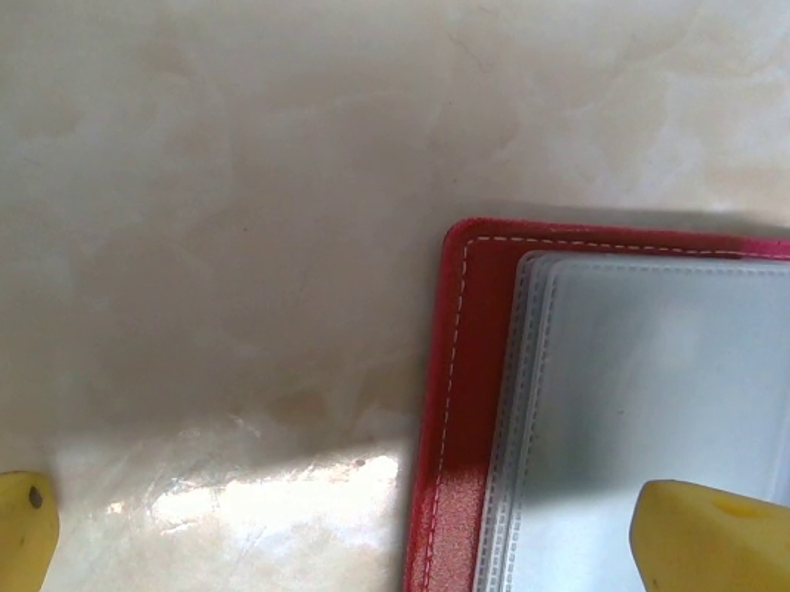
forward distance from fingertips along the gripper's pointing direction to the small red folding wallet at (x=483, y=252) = 2 cm
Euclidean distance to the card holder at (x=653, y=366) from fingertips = 6 cm
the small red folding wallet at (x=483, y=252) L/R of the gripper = Right
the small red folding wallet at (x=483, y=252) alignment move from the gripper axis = Right by 2 cm, up by 4 cm
